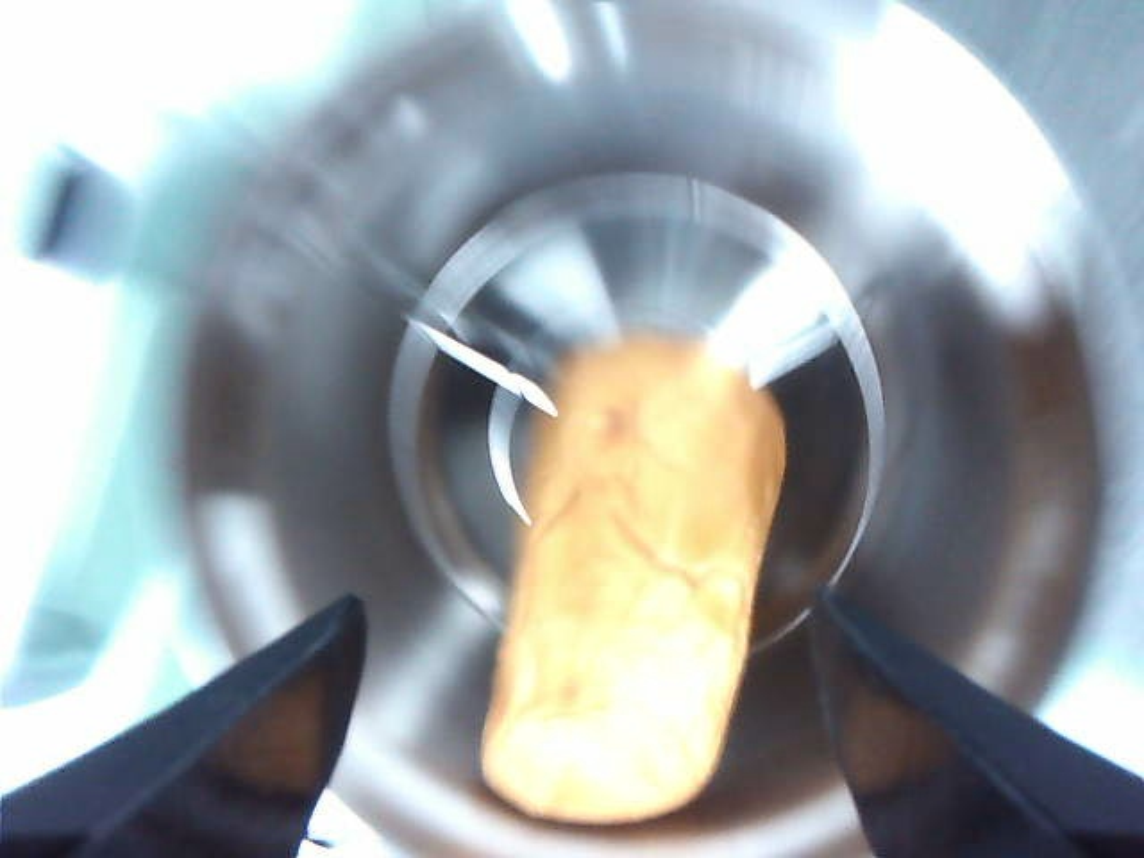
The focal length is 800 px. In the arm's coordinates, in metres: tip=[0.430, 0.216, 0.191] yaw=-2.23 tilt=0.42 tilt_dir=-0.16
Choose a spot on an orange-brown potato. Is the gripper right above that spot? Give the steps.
Orange-brown potato: at (635, 592)
Spot straight below the gripper: (614, 593)
Error right in the picture ≈ 0.004 m
Error up in the picture ≈ 0.000 m
Picture right, in the arm's axes = (cos(yaw), sin(yaw)) = (cos(-2.23), sin(-2.23)) = (-0.612, -0.790)
Picture up, in the arm's axes = (-sin(yaw), cos(yaw)) = (0.790, -0.612)
Move = error right × picture right + error up × picture up = 0.004 × (-0.612, -0.790) + 0.000 × (0.790, -0.612) = (-0.002, -0.003) m
New position = tip + move = (0.430, 0.216) + (-0.002, -0.003) = (0.428, 0.213) m
Length of the move = √((-0.002)² + (-0.003)²) = 0.004 m
Lined up (within 0.02 m)? 0.004 < 0.02, so yes
